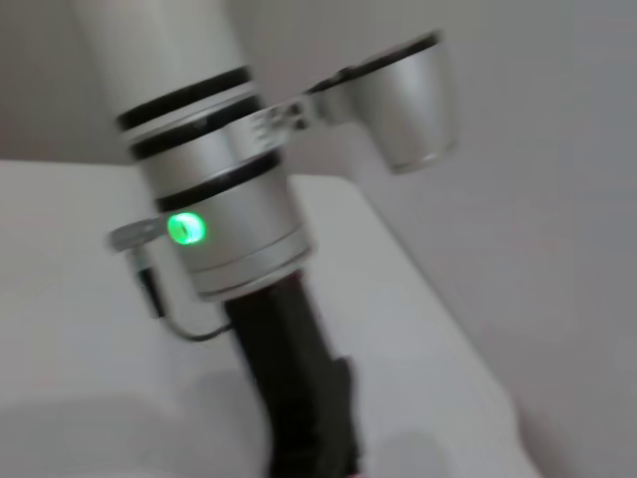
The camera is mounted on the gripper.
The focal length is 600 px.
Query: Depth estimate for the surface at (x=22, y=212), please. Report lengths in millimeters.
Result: 546mm or so.
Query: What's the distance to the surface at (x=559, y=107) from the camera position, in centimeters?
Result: That's 51.4cm.
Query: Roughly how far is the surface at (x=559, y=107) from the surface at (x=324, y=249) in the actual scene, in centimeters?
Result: Looks like 27.4cm.
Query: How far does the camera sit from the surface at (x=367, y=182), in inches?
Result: Approximately 30.9in.
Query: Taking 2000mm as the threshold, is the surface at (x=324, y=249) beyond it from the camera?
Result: No
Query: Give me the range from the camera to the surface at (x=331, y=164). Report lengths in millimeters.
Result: Looks like 865mm.
